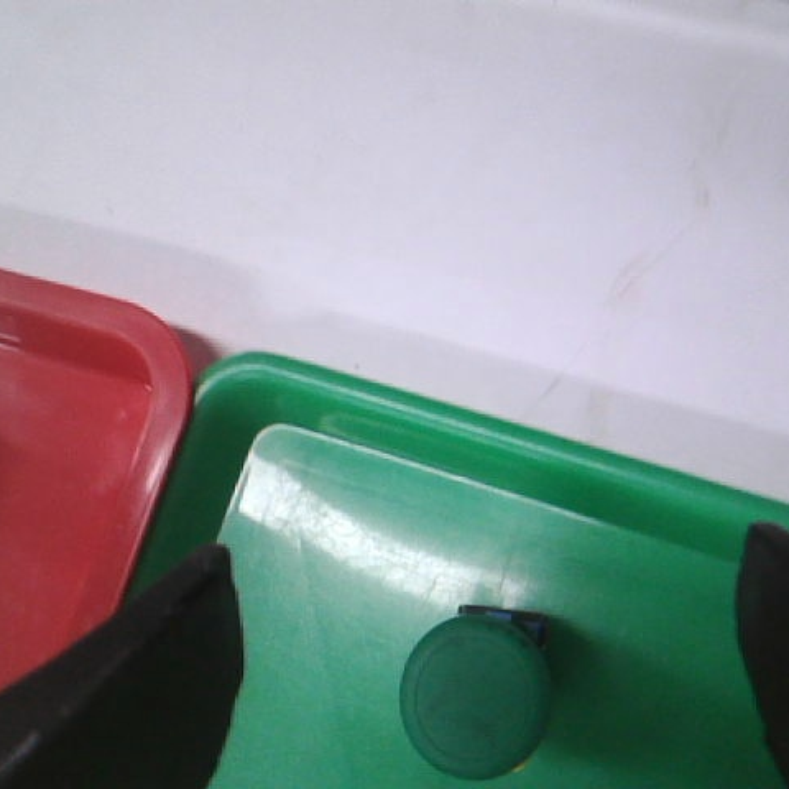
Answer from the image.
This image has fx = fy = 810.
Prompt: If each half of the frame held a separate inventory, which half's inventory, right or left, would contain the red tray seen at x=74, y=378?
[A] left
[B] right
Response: A

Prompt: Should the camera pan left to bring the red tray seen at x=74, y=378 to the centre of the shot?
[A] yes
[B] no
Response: A

